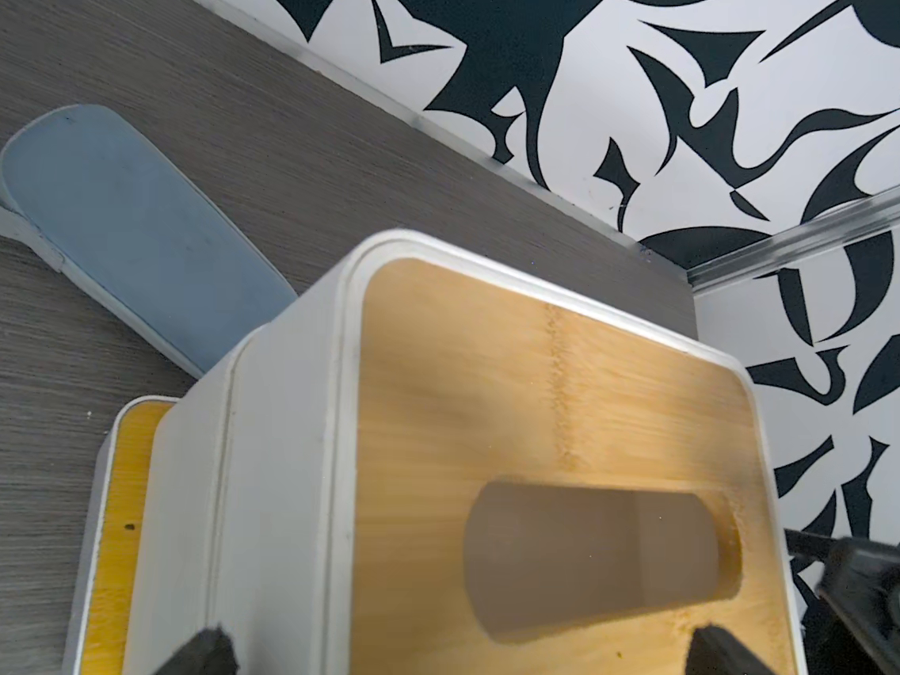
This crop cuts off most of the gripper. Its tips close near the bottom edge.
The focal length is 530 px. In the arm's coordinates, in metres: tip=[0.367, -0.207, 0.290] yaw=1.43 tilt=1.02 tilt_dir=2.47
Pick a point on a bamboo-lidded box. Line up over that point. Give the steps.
Bamboo-lidded box: at (461, 489)
Going straight down, the gripper lands at: (451, 661)
Gap right in the picture ~ 0.002 m
Gap up in the picture ~ 0.029 m
Picture right, in the arm's axes = (cos(yaw), sin(yaw)) = (cos(1.43), sin(1.43)) = (0.140, 0.990)
Picture up, in the arm's axes = (-sin(yaw), cos(yaw)) = (-0.990, 0.140)
Move = gap right * picture right + gap up * picture up = 0.002 * (0.140, 0.990) + 0.029 * (-0.990, 0.140) = (-0.028, 0.006) m
New position = tip + move = (0.367, -0.207) + (-0.028, 0.006) = (0.339, -0.201) m
Distance to move = sqrt((-0.028)**2 + 0.006**2) = 0.029 m
Lined up before moving (within 0.02 m)? 0.029 >= 0.02, so no
